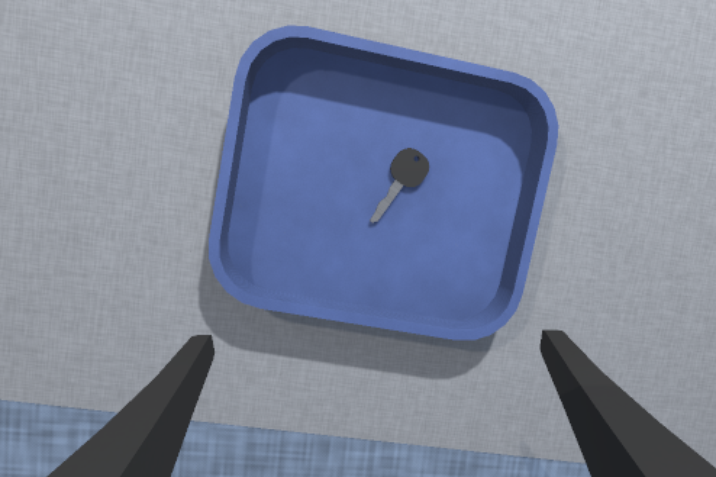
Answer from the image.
- Robot self-check: advance 100 mm in gripper direction; still short of the key at <403, 176>?
A) Yes
B) No
- A
- What lateral offset separates pixel <357, 432> from the gripper's fingertips, in millimetres? Roughly is fine.
- 10 mm left
- Which side of the fingers is the key at <403, 176> on, and how far over?
A) 21 mm right
B) 21 mm left
- A
- With 500 mm more along my pointing direction, would I still be short of the tray at <336, 173>?
A) Yes
B) No
- B
- The tray at <336, 173>, relative to the gripper: left side or right side?
A) left
B) right
- A
- depth from camera for pixel <357, 432>
A) 183 mm
B) 352 mm
- B
